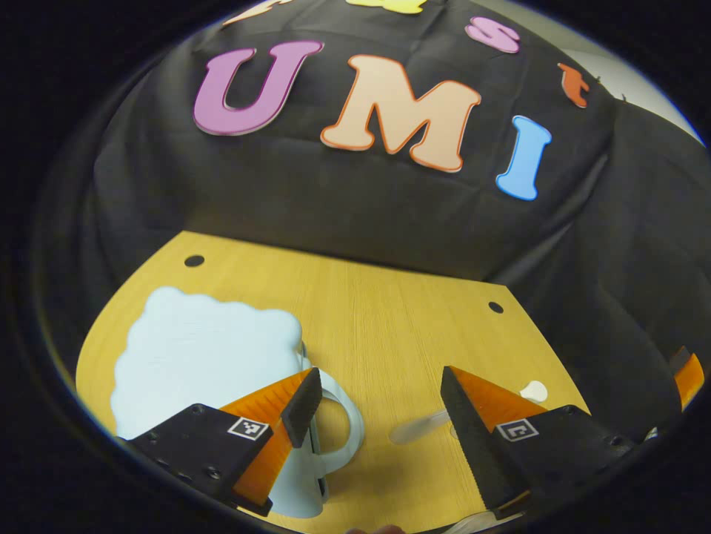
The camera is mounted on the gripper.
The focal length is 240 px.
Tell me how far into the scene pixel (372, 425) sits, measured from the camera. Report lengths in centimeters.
26.7 cm
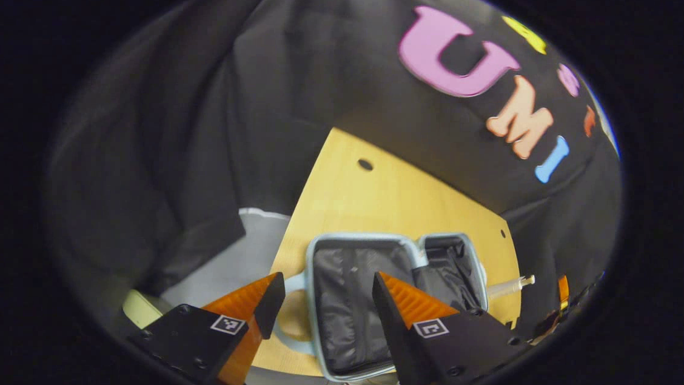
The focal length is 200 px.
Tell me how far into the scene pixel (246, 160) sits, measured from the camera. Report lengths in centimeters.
72.5 cm
